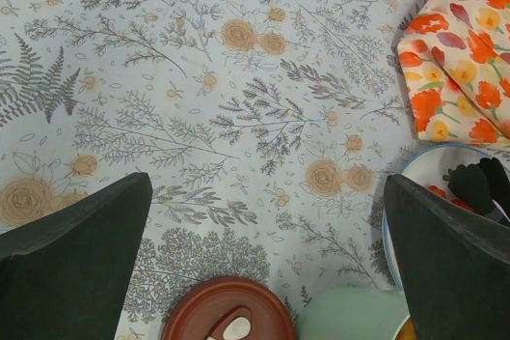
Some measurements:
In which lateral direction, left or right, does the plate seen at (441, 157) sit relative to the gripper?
With respect to the fingers, the plate seen at (441, 157) is located on the right.
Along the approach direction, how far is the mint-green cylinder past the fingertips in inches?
The along-axis distance from the fingertips to the mint-green cylinder works out to 0.2 inches.
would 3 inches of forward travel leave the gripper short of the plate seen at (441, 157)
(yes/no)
Yes
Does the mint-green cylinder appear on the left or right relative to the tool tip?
To center on the mint-green cylinder, the arm must translate right.
